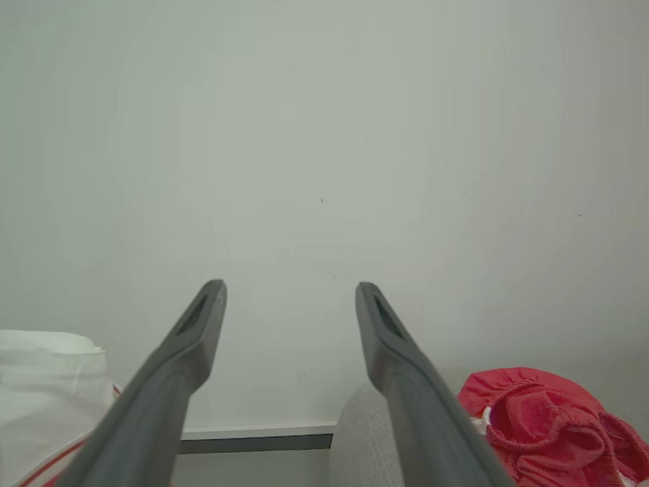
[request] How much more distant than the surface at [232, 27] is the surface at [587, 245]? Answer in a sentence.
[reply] The additional distance from the camera to the surface at [587, 245], beyond the surface at [232, 27], is 13.1 centimetres.
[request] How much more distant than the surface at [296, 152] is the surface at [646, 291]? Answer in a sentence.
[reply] The additional distance from the camera to the surface at [646, 291], beyond the surface at [296, 152], is 11.4 centimetres.
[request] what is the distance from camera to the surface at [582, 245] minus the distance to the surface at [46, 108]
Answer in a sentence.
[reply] The depth of the surface at [582, 245] minus the depth of the surface at [46, 108] comes out to 14.4 centimetres.
